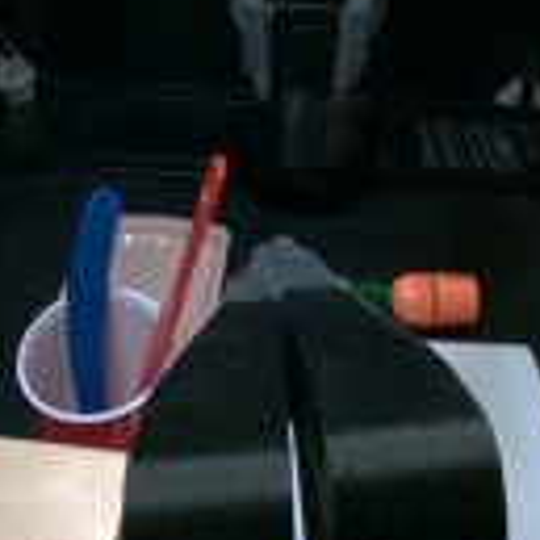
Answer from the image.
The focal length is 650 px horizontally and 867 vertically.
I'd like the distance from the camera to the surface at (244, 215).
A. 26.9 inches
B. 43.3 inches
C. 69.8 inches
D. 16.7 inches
A

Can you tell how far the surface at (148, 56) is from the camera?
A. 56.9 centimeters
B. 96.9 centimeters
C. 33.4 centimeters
B

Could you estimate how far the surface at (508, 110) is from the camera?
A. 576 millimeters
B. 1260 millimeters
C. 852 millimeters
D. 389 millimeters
C

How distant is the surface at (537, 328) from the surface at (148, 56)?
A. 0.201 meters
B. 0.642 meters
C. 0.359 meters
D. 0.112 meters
B

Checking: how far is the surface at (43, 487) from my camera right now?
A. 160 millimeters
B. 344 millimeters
B

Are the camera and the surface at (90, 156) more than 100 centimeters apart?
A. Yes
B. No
B

